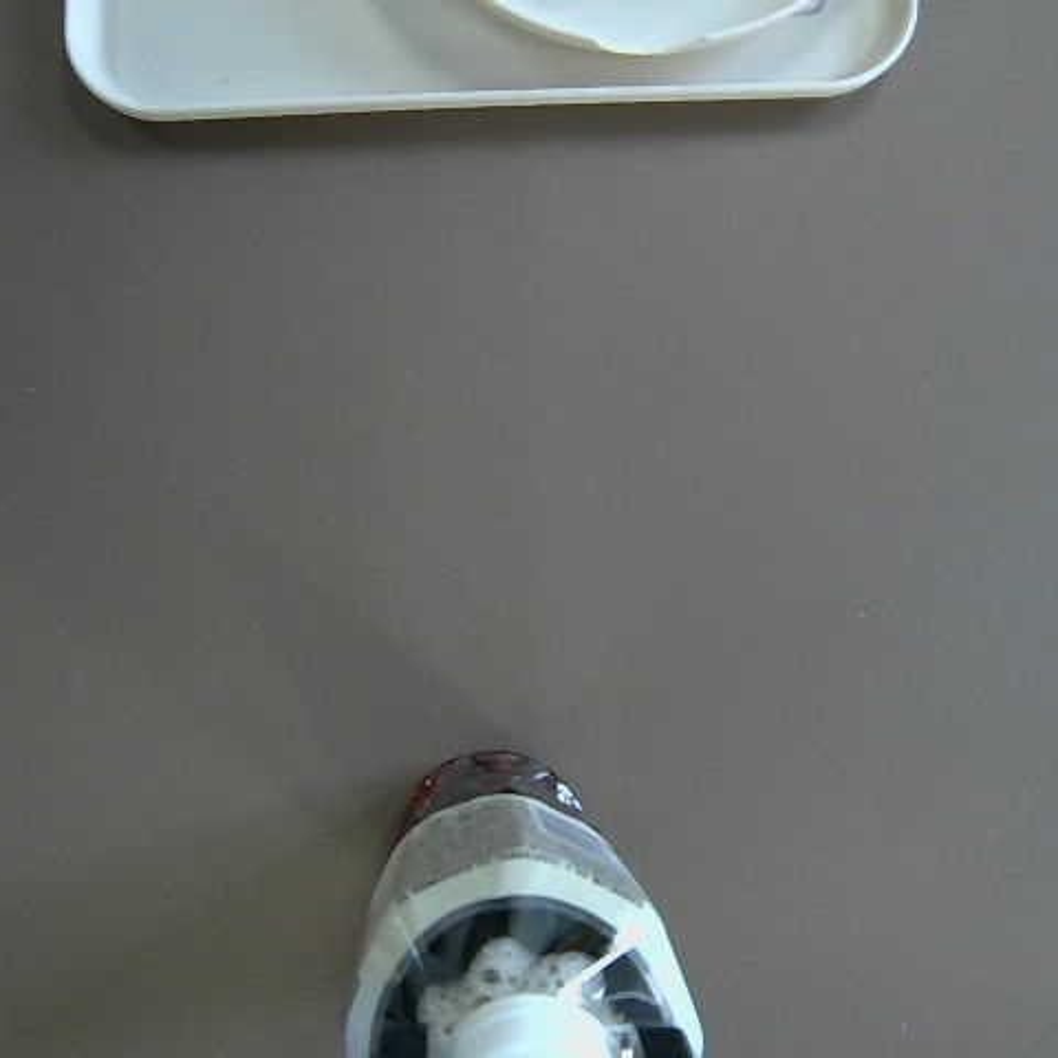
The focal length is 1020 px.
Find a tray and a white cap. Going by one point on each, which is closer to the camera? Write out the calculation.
Tray: at (164, 60), depth ~ 37.7 cm
White cap: at (516, 1026), depth ~ 15.1 cm
Depths: 15.1 < 37.7
Closer to the camera: white cap
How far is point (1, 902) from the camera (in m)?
0.346
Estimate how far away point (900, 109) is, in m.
0.369
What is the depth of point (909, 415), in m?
0.356
